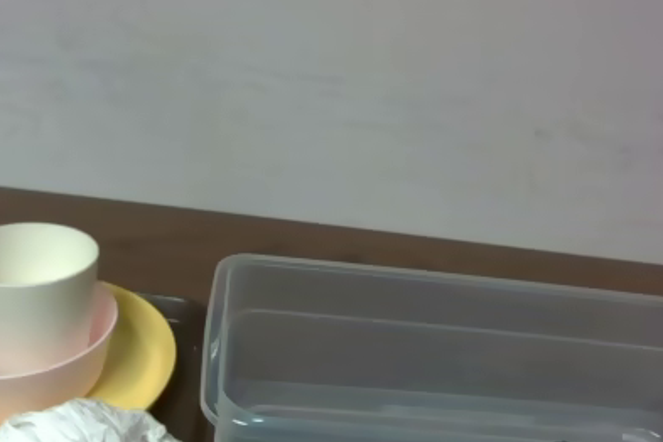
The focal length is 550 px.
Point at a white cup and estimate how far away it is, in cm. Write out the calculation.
Pixel: (22, 264)
Opposite edges: (13, 224), (59, 362)
Apparent span = sqrt((59 - 13)^2 + (362 - 224)^2) = 145 px
Real span: about 8.7 cm
Depth = focal length * real span / apparent span = 550 * 8.7 / 145 = 33.0 cm
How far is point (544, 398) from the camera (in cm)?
36.2
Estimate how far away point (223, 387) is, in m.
0.220
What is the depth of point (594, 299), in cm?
31.9
